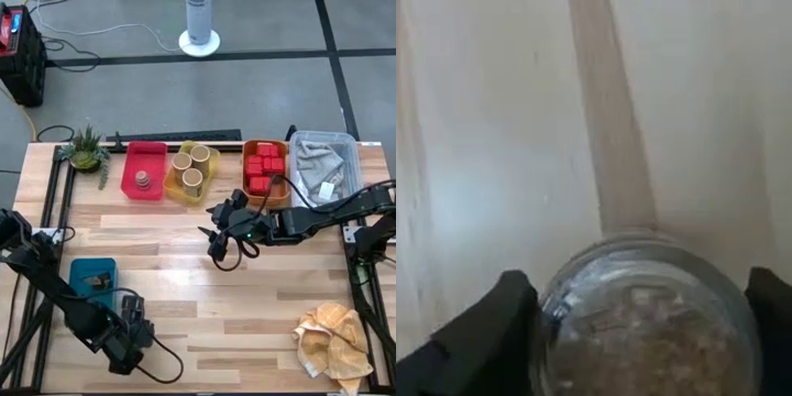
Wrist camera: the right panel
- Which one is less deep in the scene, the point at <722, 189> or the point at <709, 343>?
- The point at <709, 343>.
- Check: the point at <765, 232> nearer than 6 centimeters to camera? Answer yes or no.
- No.
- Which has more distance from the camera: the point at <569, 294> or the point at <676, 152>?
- The point at <676, 152>.
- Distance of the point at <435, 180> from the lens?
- 14.2 centimeters.
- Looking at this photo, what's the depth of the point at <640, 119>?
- 14.1 centimeters.
